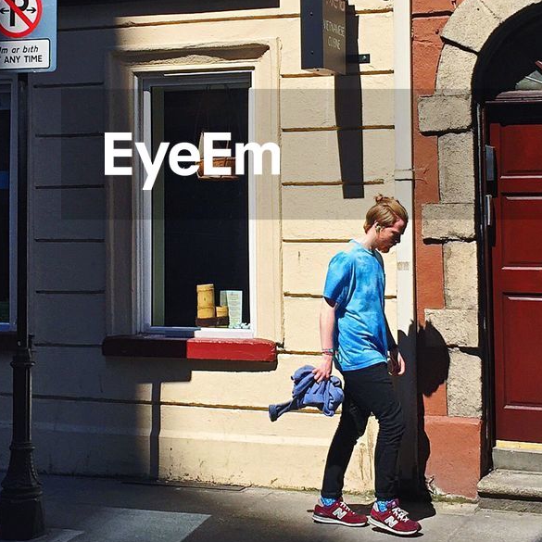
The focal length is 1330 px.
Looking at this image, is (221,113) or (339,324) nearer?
(339,324)

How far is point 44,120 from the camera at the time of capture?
9.78 meters

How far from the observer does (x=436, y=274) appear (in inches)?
347

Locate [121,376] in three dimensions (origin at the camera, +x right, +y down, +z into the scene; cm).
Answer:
(-107, 75, 960)

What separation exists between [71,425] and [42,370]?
1.53 ft

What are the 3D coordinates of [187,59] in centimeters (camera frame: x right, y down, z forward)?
(-60, -151, 942)

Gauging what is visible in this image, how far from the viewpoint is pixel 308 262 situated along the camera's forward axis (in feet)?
29.8

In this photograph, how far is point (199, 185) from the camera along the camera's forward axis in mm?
9653

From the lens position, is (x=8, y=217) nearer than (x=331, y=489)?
No

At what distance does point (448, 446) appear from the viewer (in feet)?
28.7

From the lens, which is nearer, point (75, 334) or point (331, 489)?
point (331, 489)

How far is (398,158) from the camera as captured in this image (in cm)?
879

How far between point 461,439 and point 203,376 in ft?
6.12

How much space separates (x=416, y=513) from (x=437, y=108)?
2.59 meters

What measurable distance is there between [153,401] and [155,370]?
0.22 meters

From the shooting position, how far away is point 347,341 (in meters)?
7.99

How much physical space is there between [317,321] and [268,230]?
719mm

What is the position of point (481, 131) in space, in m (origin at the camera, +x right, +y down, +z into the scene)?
(1.40, -0.93, 8.85)

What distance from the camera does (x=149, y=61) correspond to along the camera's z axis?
31.3ft

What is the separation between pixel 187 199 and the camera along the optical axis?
31.8 ft

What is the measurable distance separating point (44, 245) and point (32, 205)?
1.06 ft
